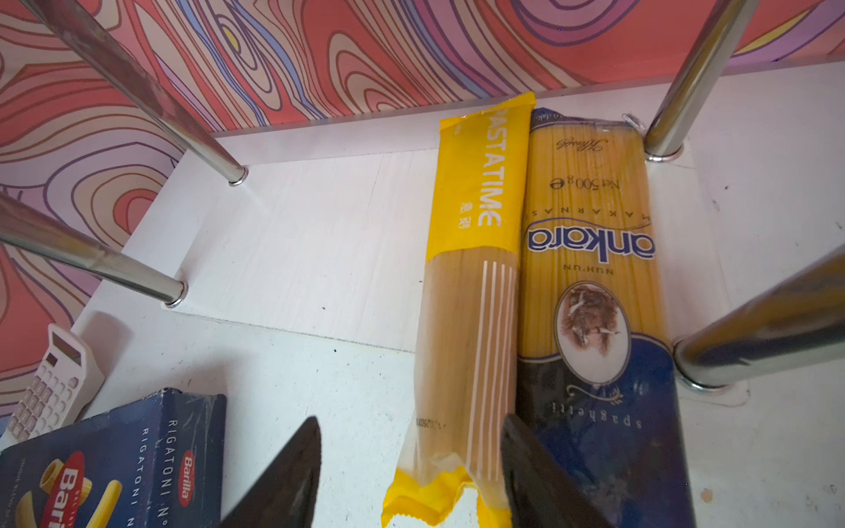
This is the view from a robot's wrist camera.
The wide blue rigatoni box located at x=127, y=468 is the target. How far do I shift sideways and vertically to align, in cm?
left 23.6, then down 17.4
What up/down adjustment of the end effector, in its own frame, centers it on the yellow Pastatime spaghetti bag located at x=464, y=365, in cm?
down 3.7
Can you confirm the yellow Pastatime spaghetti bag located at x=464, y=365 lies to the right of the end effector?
Yes.
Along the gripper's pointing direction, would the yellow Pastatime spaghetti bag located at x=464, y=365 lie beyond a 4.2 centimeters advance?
Yes.
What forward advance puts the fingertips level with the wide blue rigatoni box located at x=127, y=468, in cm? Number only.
9.2
